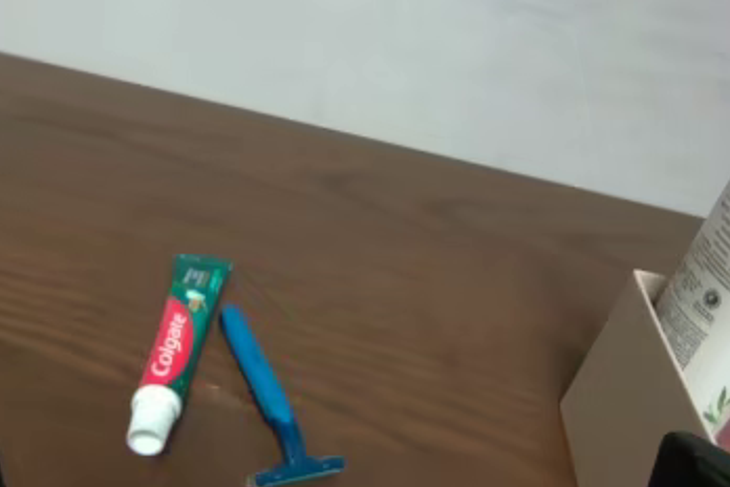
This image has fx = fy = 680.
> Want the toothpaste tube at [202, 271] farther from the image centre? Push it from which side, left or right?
Right
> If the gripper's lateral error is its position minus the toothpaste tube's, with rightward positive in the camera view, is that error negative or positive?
Positive
